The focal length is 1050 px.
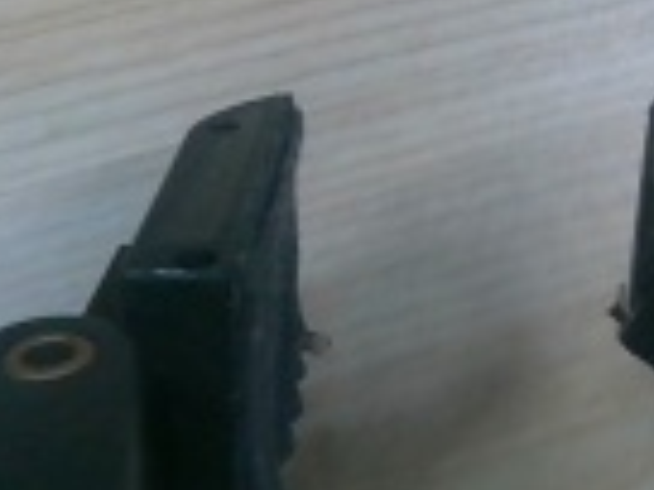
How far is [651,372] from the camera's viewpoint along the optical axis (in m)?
0.121

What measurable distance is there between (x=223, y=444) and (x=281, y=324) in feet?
0.047

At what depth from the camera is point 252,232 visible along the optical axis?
0.081 metres

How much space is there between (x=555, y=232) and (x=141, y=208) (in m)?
0.049

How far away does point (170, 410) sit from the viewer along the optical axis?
0.079m

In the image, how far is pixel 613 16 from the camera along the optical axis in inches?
5.37

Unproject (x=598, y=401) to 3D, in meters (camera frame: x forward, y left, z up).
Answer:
(0.119, -0.031, -0.018)

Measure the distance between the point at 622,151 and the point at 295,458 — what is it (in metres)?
0.055

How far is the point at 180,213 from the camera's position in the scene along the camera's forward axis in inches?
3.27

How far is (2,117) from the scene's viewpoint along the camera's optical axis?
0.128 m

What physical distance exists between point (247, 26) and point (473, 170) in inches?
1.36

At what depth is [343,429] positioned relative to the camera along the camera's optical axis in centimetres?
11.7

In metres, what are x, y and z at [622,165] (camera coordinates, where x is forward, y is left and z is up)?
(0.129, -0.037, 0.010)

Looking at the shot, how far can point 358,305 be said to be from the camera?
12.2 centimetres

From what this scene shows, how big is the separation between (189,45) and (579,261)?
0.182 feet

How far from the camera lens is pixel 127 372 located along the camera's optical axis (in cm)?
7.2

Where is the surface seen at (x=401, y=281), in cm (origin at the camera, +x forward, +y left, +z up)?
(12.3, -0.9, -0.4)
